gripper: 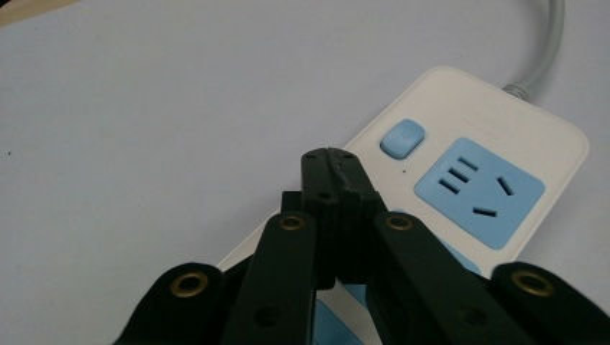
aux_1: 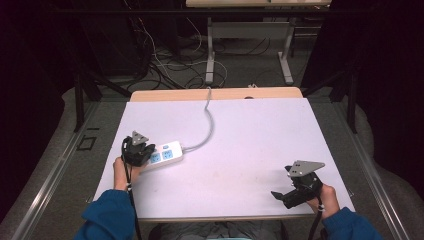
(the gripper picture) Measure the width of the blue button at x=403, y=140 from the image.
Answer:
Approx. 1.2 cm
